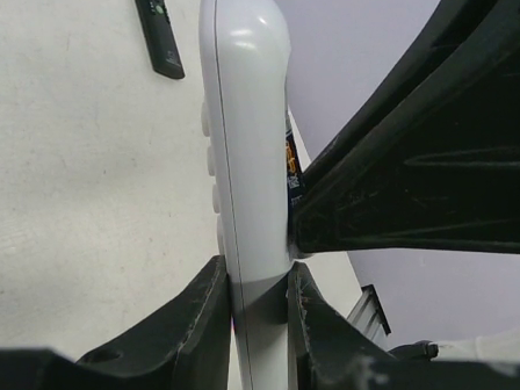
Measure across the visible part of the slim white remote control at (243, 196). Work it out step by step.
Physical size: about 1.8 cm
Endpoints: (213, 198), (286, 194)
Size in pixels = sqrt((286 - 213)^2 + (198 - 194)^2) = 73 px
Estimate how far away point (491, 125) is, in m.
0.106
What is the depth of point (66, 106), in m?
0.338
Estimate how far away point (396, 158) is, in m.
0.112
